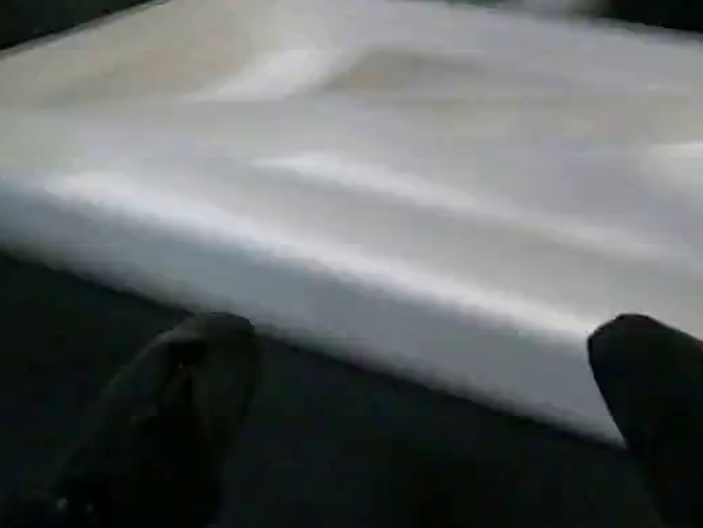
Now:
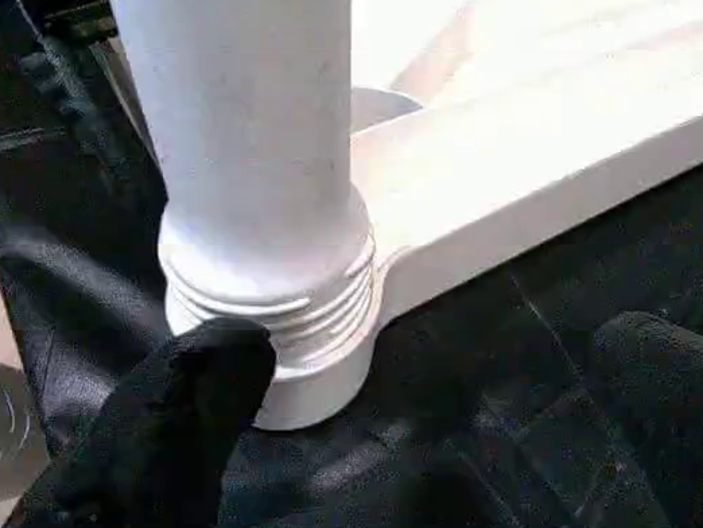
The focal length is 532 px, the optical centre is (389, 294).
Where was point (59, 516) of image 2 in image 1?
on the gripper
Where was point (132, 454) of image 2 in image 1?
on the gripper
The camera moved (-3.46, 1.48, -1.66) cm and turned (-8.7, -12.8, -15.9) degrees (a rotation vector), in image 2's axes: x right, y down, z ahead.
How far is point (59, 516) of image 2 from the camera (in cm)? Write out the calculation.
Match in image 1: it moves with the camera, so can't triangulate
Depth: about 6.1 cm
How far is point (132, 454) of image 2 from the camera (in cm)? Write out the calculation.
Match in image 1: it moves with the camera, so can't triangulate
Depth: about 6.9 cm
